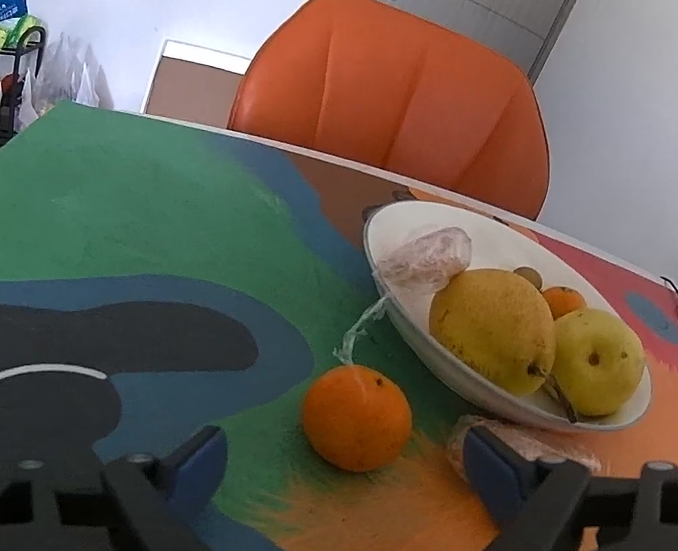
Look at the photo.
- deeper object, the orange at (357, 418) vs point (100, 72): point (100, 72)
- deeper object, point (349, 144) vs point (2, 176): point (349, 144)
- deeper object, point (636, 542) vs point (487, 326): point (487, 326)
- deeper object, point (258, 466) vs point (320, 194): point (320, 194)
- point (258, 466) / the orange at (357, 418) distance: 4 cm
